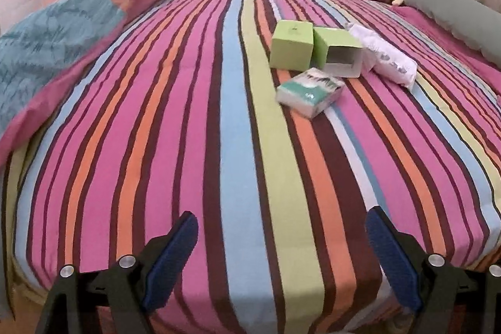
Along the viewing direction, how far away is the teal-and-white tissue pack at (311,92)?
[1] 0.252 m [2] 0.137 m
1
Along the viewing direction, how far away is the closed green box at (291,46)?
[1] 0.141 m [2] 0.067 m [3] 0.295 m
3
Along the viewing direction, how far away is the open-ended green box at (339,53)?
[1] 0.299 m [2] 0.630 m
1
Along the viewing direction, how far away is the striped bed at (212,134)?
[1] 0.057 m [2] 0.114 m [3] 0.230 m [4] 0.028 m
3
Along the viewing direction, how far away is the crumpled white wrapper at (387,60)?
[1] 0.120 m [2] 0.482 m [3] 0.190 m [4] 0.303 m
4
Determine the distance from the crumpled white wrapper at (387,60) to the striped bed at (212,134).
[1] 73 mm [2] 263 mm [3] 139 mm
2
